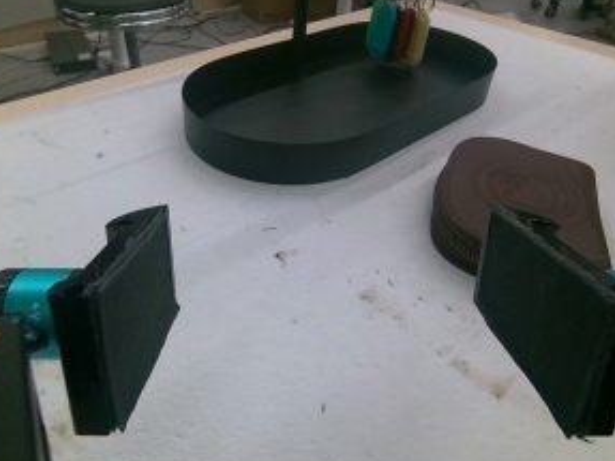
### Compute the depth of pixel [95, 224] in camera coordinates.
257 millimeters.

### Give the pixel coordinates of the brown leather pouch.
[526, 196]

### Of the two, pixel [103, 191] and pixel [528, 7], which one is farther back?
Pixel [528, 7].

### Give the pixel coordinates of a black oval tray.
[313, 151]

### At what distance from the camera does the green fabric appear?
No green fabric visible.

